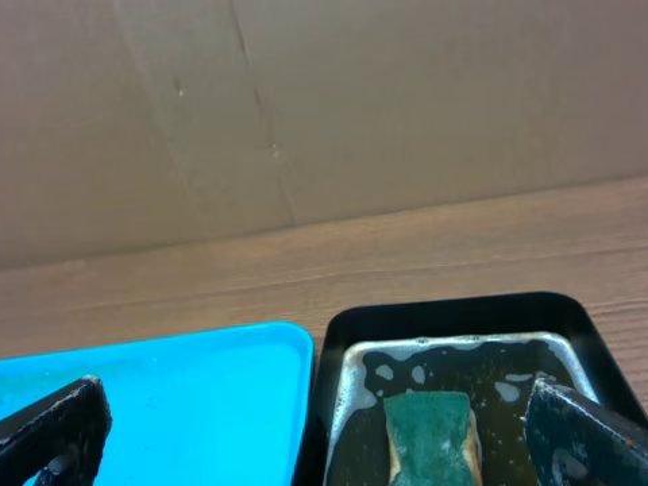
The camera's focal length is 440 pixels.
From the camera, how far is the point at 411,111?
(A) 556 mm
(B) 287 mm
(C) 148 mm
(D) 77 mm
(A)

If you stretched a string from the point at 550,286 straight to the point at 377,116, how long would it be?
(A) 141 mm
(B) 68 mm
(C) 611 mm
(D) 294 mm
(D)

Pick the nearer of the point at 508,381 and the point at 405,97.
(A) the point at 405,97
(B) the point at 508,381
(B)

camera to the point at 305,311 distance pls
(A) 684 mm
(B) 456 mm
(B)

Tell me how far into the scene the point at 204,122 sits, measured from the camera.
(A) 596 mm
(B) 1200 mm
(A)

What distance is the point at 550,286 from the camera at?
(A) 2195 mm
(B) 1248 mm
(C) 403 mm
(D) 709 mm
(C)

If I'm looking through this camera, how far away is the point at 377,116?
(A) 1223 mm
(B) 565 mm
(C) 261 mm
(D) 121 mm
(B)

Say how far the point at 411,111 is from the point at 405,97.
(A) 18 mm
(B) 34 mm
(A)

